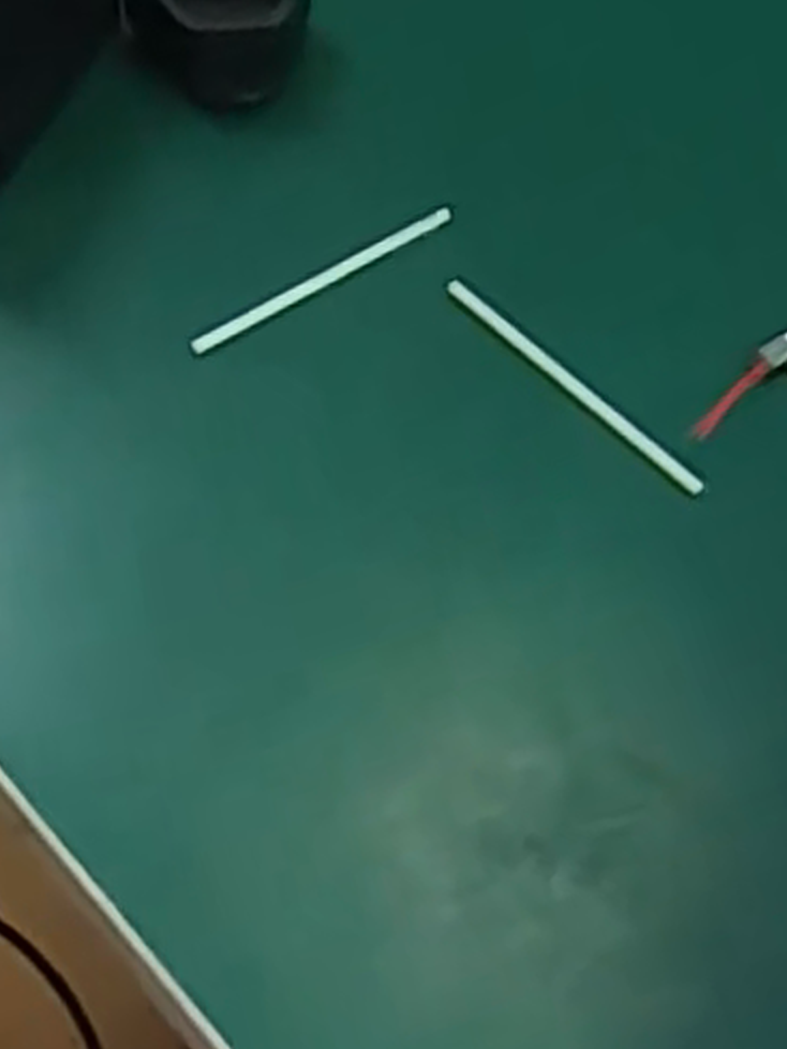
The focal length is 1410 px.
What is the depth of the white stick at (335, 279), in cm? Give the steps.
Edge pixels: (190, 352), (451, 212)
Real size ≈ 5.6 cm
Apparent size = sqrt((451 - 190)^2 + (352 - 212)^2) = 296 px
Depth = focal length * real size / apparent size = 1410 * 5.6 / 296 = 26.7 cm
